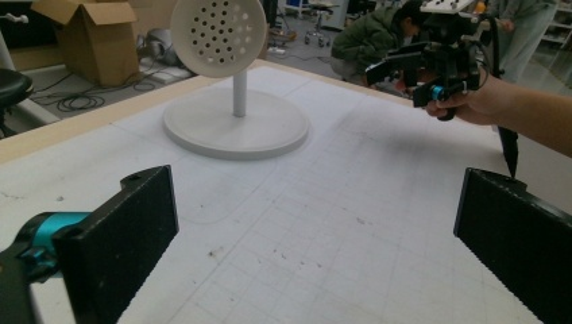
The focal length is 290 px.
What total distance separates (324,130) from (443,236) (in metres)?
0.23

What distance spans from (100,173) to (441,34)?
433 mm

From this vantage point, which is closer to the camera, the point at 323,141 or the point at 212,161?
the point at 212,161

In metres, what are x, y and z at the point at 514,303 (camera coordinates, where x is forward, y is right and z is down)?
(0.237, 0.186, 0.115)

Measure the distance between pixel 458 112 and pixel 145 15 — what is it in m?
2.77

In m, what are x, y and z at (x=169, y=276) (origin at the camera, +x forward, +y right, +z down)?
(0.217, -0.087, 0.085)

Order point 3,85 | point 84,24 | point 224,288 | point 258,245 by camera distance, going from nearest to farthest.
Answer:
point 224,288, point 258,245, point 3,85, point 84,24

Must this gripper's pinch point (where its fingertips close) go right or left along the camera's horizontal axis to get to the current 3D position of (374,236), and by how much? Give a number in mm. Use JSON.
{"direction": "right", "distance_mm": 74}

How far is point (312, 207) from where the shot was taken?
0.990 ft

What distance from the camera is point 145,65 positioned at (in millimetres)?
2299

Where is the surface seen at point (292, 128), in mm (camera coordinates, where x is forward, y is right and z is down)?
(418, 8, -47)

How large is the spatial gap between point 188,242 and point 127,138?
0.633 feet

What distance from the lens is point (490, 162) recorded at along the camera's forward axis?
0.43m

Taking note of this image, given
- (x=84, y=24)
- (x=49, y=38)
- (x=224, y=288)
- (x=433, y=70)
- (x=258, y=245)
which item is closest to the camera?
(x=224, y=288)

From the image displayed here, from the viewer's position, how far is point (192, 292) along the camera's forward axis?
0.21 m

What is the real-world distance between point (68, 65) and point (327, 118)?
7.938ft

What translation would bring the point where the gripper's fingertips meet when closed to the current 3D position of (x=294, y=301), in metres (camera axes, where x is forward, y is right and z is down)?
(0.099, -0.003, 0.094)

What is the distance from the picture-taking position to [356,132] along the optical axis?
45.8 centimetres

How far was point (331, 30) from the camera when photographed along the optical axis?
13.224ft

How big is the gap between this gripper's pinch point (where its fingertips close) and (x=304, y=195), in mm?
204

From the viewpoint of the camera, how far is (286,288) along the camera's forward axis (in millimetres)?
221

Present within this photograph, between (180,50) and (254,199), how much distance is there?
0.587 feet

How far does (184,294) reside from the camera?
8.11 inches

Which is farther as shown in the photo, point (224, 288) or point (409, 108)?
point (409, 108)

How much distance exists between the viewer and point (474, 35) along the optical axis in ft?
1.16

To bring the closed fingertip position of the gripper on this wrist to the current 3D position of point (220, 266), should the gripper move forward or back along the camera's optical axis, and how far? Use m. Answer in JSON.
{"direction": "forward", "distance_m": 0.115}

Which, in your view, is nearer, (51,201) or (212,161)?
(51,201)
